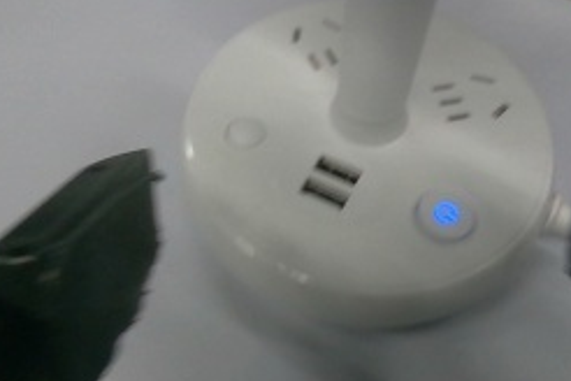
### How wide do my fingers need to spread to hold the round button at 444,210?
roughly 1.6 cm

